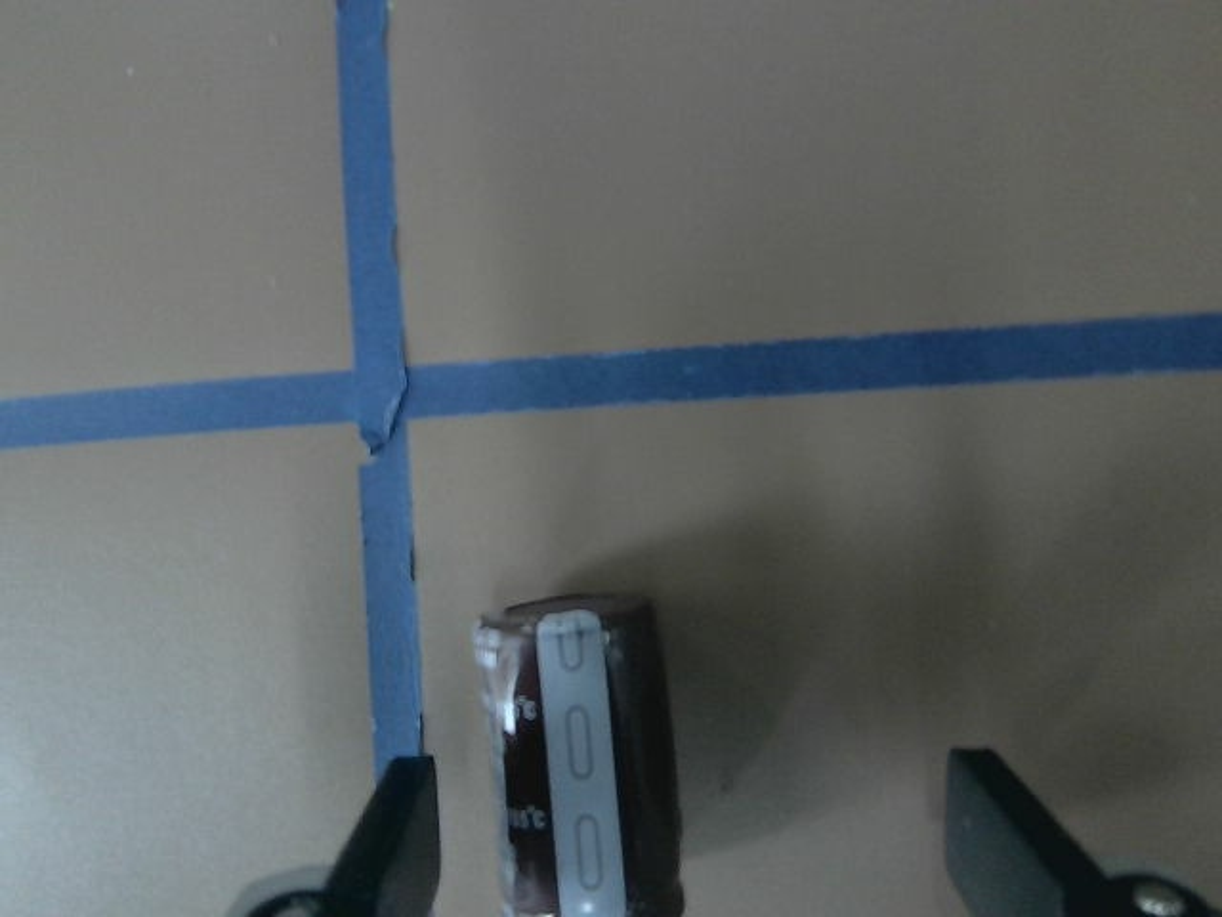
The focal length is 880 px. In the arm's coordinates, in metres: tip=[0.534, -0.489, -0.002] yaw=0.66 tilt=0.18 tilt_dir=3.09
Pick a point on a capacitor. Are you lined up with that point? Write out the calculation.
Capacitor: pixel (575, 673)
Going straight down, the gripper lands at: (684, 778)
Error right in the picture ≈ -0.014 m
Error up in the picture ≈ 0.026 m
Picture right, in the arm's axes = (cos(yaw), sin(yaw)) = (cos(0.66), sin(0.66)) = (0.790, 0.613)
Picture up, in the arm's axes = (-sin(yaw), cos(yaw)) = (-0.613, 0.790)
Move = error right × picture right + error up × picture up = -0.014 × (0.790, 0.613) + 0.026 × (-0.613, 0.790) = (-0.027, 0.012) m
Target = tip + move = (0.534, -0.489) + (-0.027, 0.012) = (0.507, -0.477) m
Length of the move = √((-0.027)² + 0.012²) = 0.030 m
Lined up (within 0.02 m)? 0.030 ≥ 0.02, so no
